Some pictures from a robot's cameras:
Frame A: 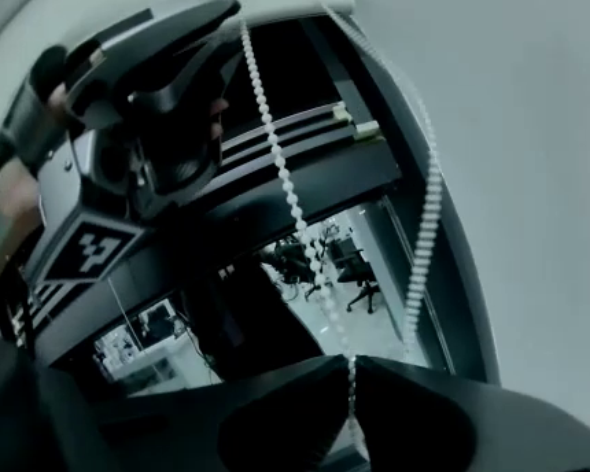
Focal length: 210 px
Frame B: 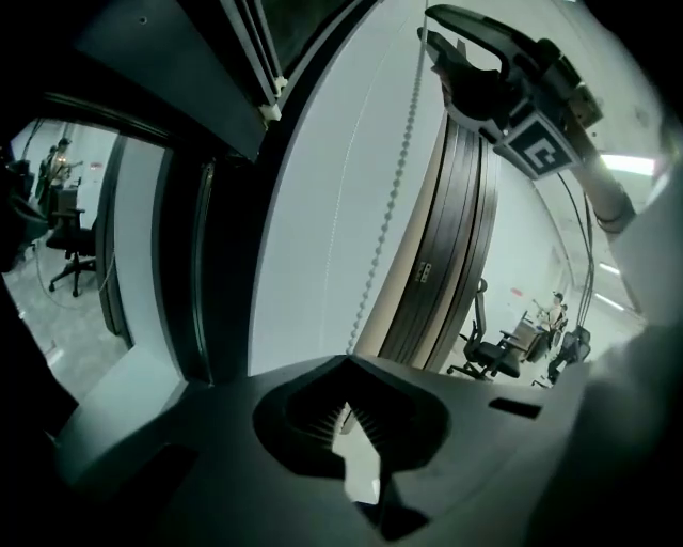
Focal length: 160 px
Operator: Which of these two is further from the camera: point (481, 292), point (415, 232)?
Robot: Looks like point (481, 292).
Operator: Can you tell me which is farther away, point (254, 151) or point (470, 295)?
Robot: That would be point (470, 295).
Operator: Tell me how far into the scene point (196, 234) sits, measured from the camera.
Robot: Estimated at 22.3 centimetres.
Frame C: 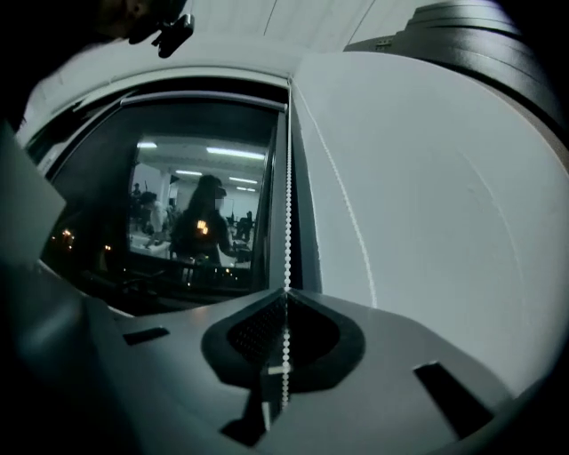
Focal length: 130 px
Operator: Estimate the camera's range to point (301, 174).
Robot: Estimated at 25.9 centimetres.
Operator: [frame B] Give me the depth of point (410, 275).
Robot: Roughly 40.7 centimetres from the viewpoint.
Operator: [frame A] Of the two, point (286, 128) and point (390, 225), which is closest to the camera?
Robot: Looks like point (286, 128).
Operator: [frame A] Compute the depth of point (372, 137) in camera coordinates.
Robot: It's 26.0 centimetres away.
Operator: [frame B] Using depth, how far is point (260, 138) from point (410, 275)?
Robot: Around 42.9 centimetres, point to point.
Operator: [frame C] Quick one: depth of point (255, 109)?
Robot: About 47.5 centimetres.
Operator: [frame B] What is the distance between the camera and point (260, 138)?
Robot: 18.3 centimetres from the camera.
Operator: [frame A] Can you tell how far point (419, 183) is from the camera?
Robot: The camera is 23.7 centimetres from point (419, 183).
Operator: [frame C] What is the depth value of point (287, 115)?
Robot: Looks like 43.7 centimetres.
